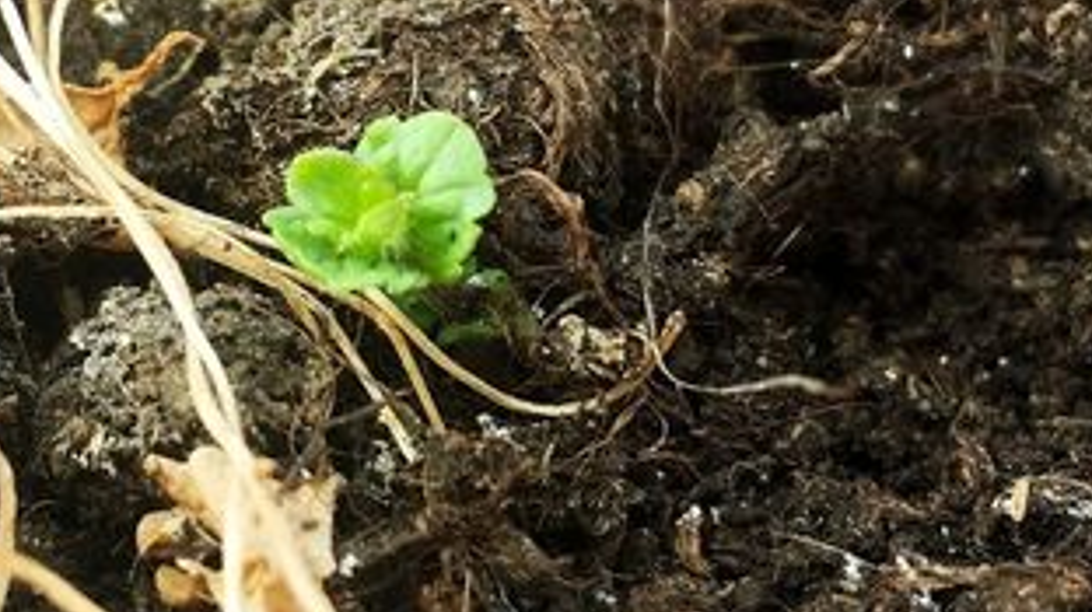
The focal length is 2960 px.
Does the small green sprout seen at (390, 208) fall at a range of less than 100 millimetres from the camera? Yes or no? no
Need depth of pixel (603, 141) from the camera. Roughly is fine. 224 millimetres
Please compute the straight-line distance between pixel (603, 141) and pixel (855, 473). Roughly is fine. 31 millimetres
